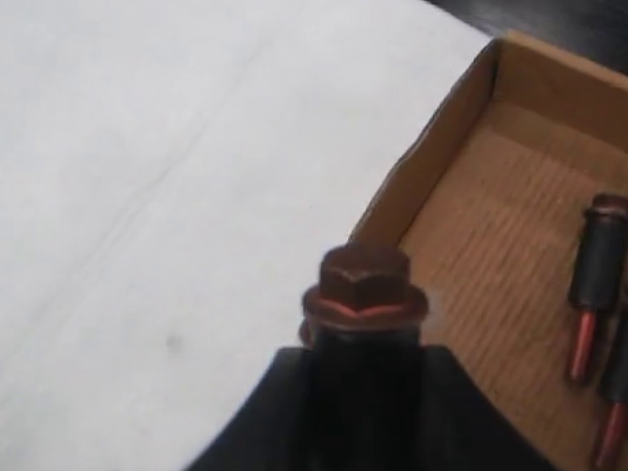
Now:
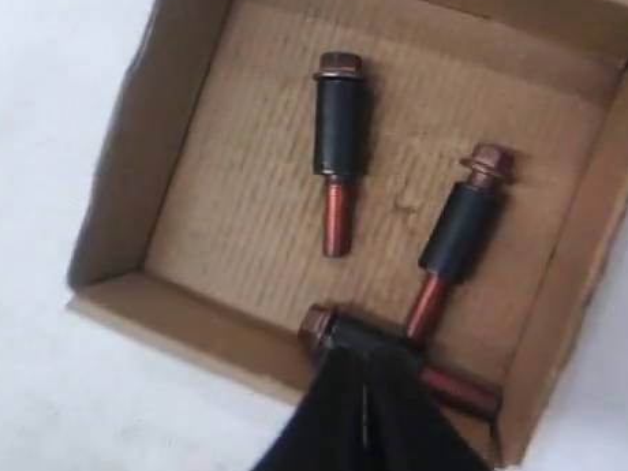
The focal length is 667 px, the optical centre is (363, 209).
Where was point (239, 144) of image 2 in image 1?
[454, 247]
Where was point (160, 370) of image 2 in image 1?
hidden
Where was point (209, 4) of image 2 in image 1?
[460, 125]
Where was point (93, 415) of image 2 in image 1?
out of view
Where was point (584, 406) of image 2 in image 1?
out of view
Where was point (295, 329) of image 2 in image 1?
hidden
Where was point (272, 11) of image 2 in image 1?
[505, 142]
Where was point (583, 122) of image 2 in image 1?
out of view
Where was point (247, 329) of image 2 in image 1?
hidden
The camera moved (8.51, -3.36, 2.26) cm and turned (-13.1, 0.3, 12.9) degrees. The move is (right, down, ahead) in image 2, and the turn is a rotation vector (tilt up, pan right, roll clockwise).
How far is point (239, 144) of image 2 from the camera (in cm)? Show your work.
Match in image 1: (454, 247)
Lens distortion: small
With the camera's turn undone = (454, 247) rotated by (13.1, -0.3, -12.9) degrees = (441, 73)
Parallax in x = 441 - 239 = 202 px
Pixels from centre = 441 - 363 = 78 px
Depth = (focal length × move right - pixels from centre × move ahead) / parallax = (667 × 8.51 - 78 × 2.26) / 202 = (5676.17 - 176.28) / 202 = 5499.89 / 202 = 27.2 cm
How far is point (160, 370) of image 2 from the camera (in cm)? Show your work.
Match in image 1: hidden, so can't triangulate
Depth by eye ≈ 27.4 cm
